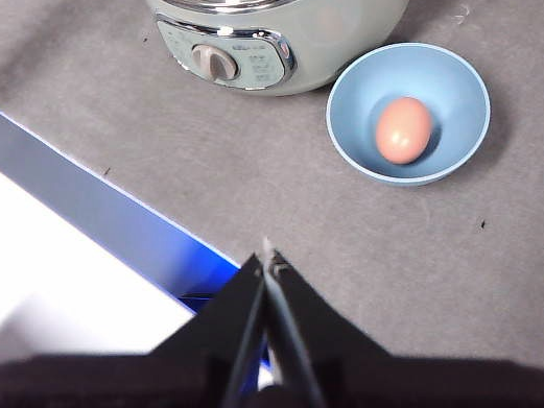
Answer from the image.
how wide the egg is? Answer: roughly 4.3 centimeters
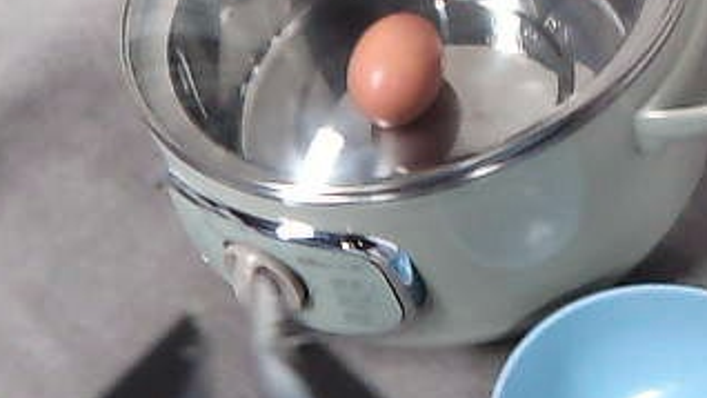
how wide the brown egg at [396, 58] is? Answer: roughly 4.1 centimeters
